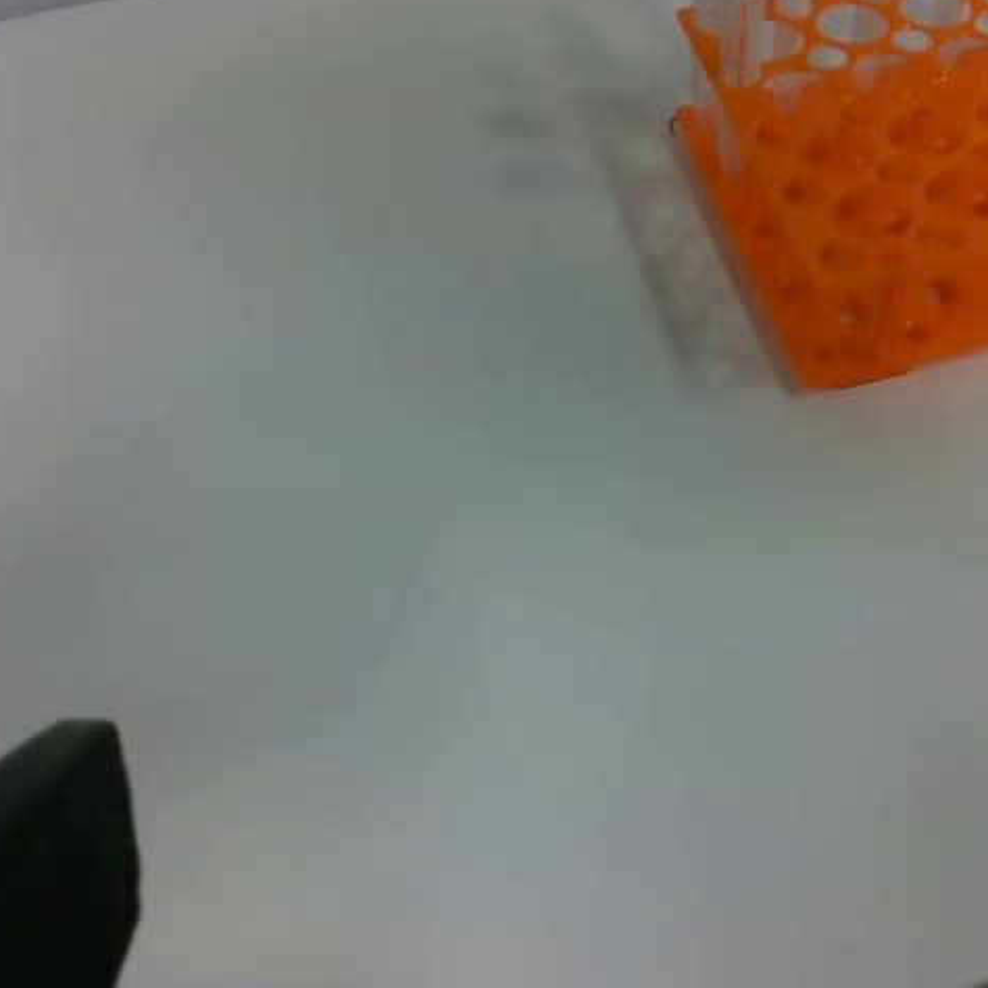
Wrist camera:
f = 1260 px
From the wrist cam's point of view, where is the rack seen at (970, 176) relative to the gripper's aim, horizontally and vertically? 12.6 cm to the right and 0.8 cm up
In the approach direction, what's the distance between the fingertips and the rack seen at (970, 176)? 32.9 cm
